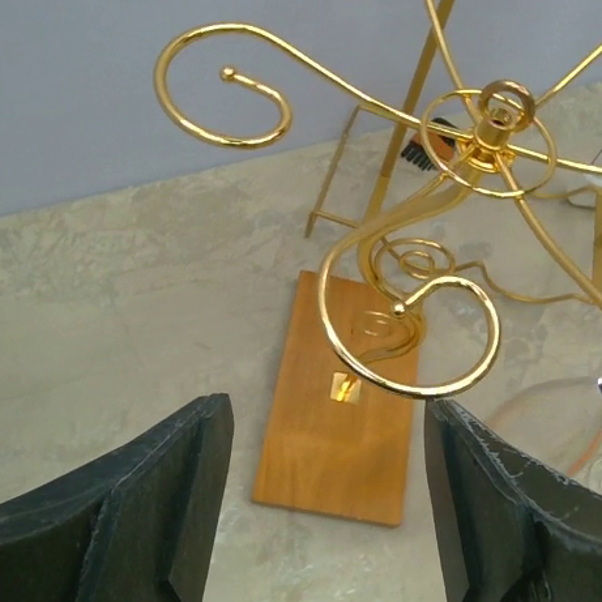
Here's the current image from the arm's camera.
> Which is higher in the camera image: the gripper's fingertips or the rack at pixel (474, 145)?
In the camera image, the rack at pixel (474, 145) appears higher than the gripper's fingertips.
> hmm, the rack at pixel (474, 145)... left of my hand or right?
Hmm, right.
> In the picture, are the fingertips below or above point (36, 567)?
In the picture, the fingertips are above point (36, 567).
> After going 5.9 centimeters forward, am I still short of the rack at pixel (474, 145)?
Yes
